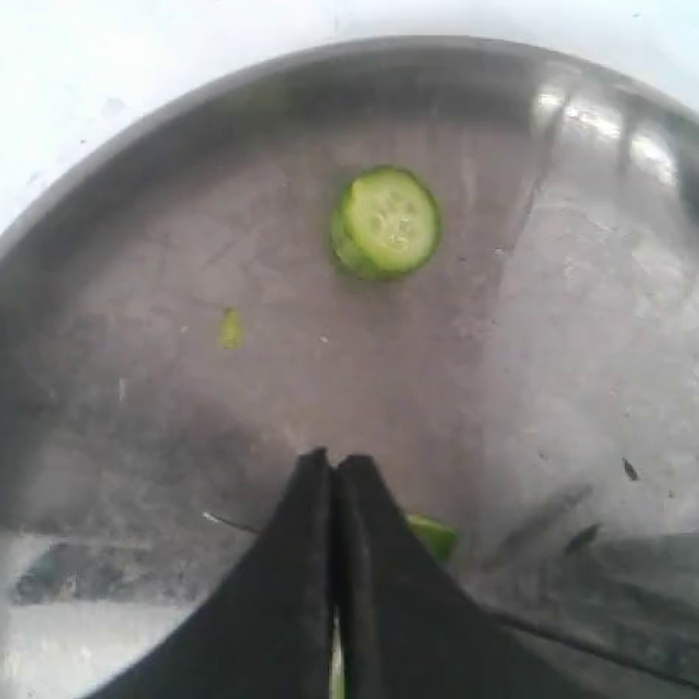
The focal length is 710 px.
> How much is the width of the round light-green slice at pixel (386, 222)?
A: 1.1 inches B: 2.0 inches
A
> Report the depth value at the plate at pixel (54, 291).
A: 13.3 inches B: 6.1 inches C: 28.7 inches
B
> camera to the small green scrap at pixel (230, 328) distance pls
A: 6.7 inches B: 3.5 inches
A
